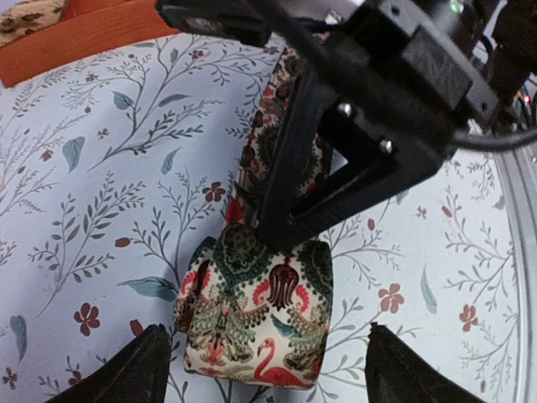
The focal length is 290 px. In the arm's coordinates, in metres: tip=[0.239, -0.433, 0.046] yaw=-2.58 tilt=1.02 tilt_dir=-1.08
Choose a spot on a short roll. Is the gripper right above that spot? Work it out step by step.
Short roll: at (252, 311)
Going straight down, the gripper lands at: (266, 342)
Gap right in the image: about -0.005 m
Gap up in the image: about 0.010 m
Image right, in the arm's axes = (cos(yaw), sin(yaw)) = (cos(-2.58), sin(-2.58)) = (-0.846, -0.533)
Image up, in the arm's axes = (-sin(yaw), cos(yaw)) = (0.533, -0.846)
Move = gap right * image right + gap up * image up = -0.005 * (-0.846, -0.533) + 0.010 * (0.533, -0.846) = (0.010, -0.006) m
New position = tip + move = (0.239, -0.433) + (0.010, -0.006) = (0.249, -0.439) m
Distance to move = sqrt(0.010^2 + (-0.006)^2) = 0.012 m
Lined up (within 0.02 m)? 0.012 < 0.02, so yes
